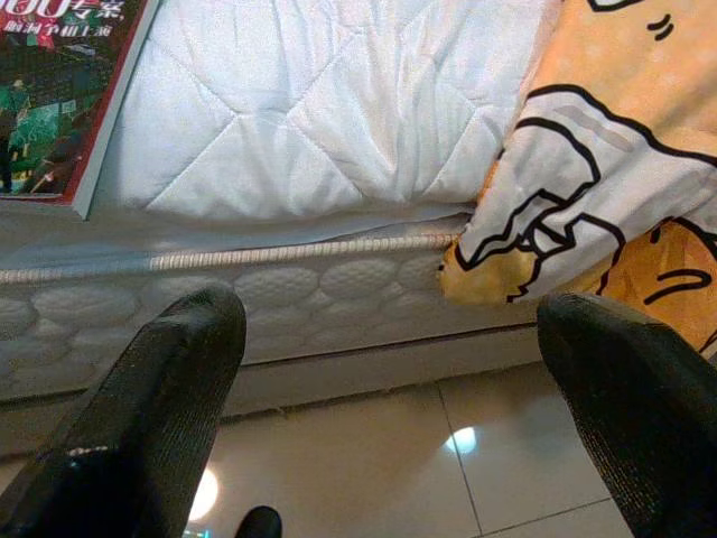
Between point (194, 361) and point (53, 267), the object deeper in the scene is point (53, 267).
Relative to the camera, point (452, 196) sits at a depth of 13.3 inches.
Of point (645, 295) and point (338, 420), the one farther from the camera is point (338, 420).
